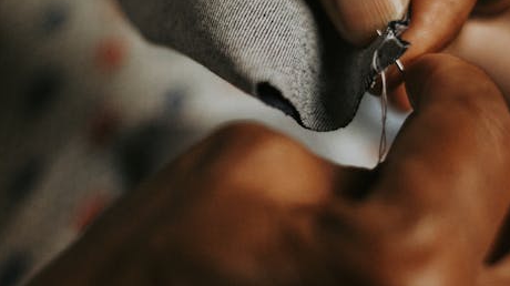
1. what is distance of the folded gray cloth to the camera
I'd say 0.230 m.
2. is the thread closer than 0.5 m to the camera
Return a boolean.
True
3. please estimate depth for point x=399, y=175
Close to 0.183 m.
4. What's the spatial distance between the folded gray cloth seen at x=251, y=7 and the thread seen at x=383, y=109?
~0.042 m
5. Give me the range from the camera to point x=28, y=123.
Roughly 0.288 m.
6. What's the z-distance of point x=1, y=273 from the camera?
That's 0.274 m.
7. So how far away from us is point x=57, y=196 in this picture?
Estimated at 0.284 m.
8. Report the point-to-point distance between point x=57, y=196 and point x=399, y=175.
~0.128 m
